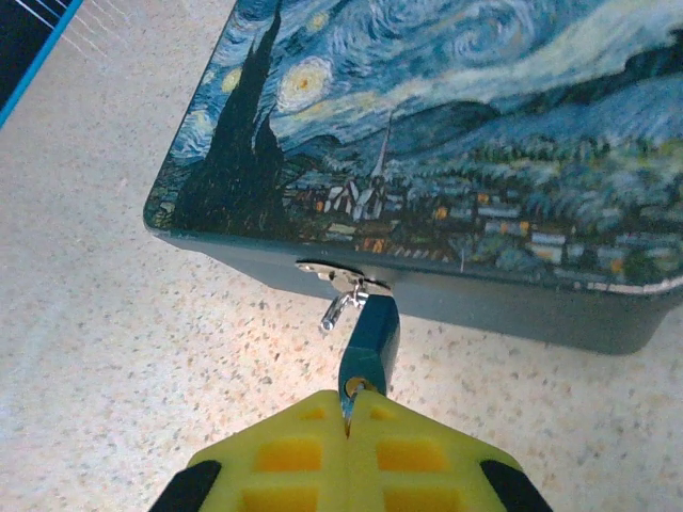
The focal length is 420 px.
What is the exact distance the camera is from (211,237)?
137 millimetres

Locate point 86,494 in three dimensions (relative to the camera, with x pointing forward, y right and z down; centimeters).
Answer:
(22.4, -13.9, 12.7)

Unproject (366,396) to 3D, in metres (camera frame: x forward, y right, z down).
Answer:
(0.087, 0.005, 0.028)

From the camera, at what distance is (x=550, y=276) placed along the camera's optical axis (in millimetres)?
86

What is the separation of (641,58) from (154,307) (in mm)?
255

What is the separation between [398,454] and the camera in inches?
2.87

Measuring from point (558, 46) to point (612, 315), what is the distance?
66 mm

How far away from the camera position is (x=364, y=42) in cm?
13.6

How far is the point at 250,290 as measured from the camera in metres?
0.22

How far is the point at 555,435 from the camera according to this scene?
13.6 centimetres

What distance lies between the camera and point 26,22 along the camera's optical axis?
58.2cm

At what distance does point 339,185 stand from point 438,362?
84mm

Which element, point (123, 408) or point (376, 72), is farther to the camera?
point (123, 408)

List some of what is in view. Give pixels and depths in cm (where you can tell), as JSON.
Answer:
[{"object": "thin dark metal key", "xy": [351, 390]}, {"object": "hasp", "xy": [342, 275], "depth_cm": 12.6}, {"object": "tiny teal-bodied metal padlock", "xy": [370, 329], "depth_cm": 10.1}, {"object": "blue starry-night painted tin box", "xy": [459, 139], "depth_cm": 10.6}]

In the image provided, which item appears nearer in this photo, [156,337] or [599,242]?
[599,242]

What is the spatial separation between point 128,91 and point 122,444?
0.32 m

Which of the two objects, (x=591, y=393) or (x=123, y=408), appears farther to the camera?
(x=123, y=408)

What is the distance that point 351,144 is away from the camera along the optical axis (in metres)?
0.12
